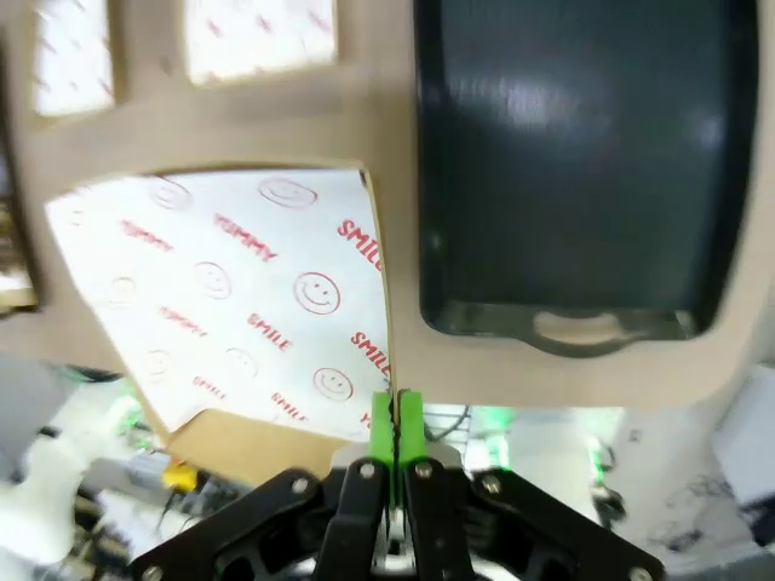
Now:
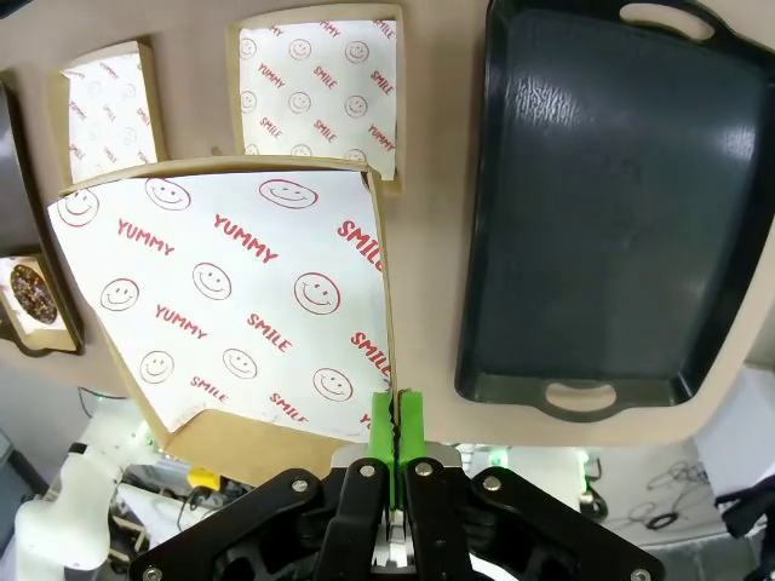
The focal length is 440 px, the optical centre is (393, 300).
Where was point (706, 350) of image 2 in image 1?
[718, 263]
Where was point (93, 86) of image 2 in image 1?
[65, 24]
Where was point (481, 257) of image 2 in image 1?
[434, 141]
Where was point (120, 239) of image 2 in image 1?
moved
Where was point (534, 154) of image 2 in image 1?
[480, 27]
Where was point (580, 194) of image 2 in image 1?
[537, 67]
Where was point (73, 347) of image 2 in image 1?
[26, 304]
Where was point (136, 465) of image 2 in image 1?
[105, 459]
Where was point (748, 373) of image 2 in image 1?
[767, 373]
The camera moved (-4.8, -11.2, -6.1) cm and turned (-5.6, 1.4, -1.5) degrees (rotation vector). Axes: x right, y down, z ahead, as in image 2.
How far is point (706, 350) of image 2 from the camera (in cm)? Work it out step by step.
Match in image 1: (718, 263)
Lens distortion: too large to triangulate
Estimated depth ≈ 38.8 cm
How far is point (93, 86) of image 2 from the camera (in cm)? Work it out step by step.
Match in image 1: (65, 24)
Lens distortion: too large to triangulate
Estimated depth ≈ 31.5 cm
